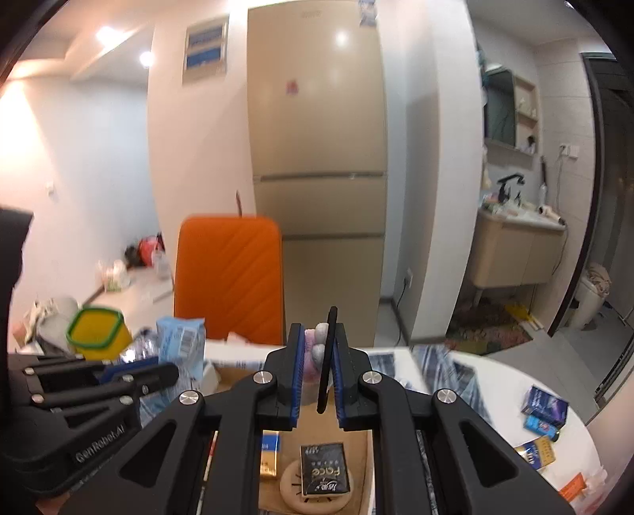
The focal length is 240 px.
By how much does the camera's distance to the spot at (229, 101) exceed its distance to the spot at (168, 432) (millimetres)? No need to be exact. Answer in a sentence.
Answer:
Relative to the camera, the spot at (229, 101) is deeper than the spot at (168, 432) by 1070 mm.
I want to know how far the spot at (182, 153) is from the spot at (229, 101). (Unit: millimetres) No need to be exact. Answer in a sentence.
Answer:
From the spot at (182, 153) to the spot at (229, 101) it is 446 mm.
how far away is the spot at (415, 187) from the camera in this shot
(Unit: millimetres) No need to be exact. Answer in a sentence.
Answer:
From the lens, the spot at (415, 187) is about 1174 mm away.
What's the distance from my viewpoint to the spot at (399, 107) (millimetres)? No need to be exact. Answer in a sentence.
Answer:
The estimated depth of the spot at (399, 107) from the camera is 1135 mm.
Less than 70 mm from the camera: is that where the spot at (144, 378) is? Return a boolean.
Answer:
False
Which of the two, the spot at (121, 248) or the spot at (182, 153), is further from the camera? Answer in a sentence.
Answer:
For the spot at (121, 248) versus the spot at (182, 153), the deeper object is the spot at (121, 248).
